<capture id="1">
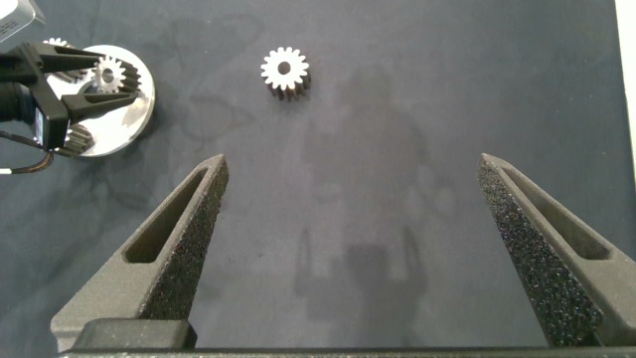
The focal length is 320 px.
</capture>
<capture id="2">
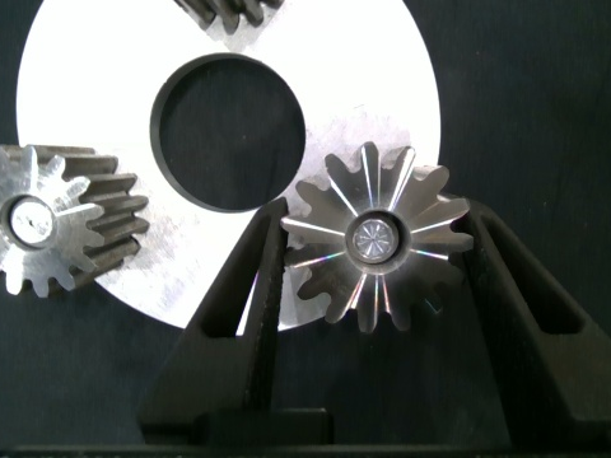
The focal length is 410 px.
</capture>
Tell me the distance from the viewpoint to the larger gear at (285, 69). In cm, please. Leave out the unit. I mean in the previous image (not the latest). 35.2
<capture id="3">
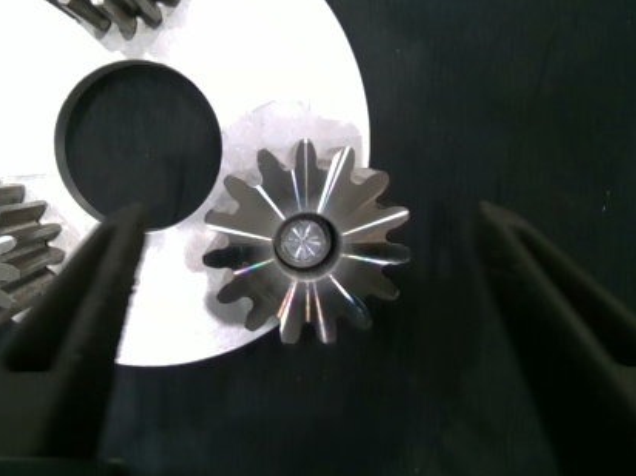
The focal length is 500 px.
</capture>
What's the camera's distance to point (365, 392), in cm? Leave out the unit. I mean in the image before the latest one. 15.4
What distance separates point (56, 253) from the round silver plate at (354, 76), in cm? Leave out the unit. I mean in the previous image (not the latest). 9.9
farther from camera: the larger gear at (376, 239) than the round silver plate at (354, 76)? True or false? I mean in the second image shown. false
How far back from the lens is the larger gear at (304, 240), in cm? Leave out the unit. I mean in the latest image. 12.7
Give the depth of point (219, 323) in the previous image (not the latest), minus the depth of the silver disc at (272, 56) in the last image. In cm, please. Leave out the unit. -6.0
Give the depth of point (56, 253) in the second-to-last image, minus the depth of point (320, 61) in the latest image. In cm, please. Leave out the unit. -3.1
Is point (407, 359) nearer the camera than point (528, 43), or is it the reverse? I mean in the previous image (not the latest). point (528, 43)
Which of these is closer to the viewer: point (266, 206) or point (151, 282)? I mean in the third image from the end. point (151, 282)
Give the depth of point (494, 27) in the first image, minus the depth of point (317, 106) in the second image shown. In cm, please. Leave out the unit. 23.3
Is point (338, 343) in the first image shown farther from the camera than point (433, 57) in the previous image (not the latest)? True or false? true
